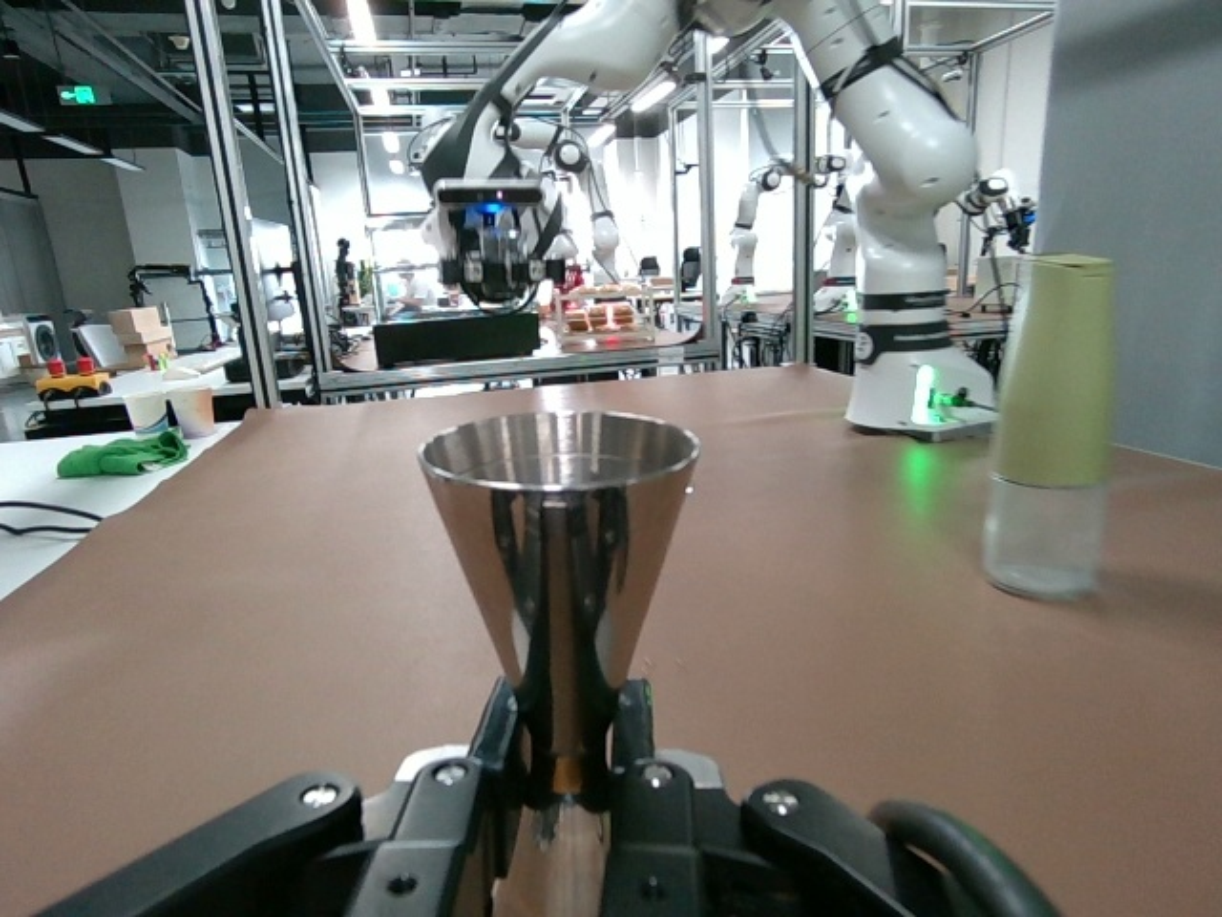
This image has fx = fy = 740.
If you guide a person sharing the camera's view toward the bottle near <1045, 520> by clock directions, with 12 straight ahead, is it closer to 3 o'clock or 9 o'clock?
3 o'clock

If a robot used the bottle near <1045, 520>'s position as its estimate of where the jigger is, which way would that estimate be off in the image, left or right?
Right

Is the claim 'the jigger is nearer the camera than the bottle near <1045, 520>' false?
No

Suppose the jigger and the bottle near <1045, 520> were aligned directly in front of the lens, one behind the other. Which would be hidden, the bottle near <1045, 520> or the jigger?
The bottle

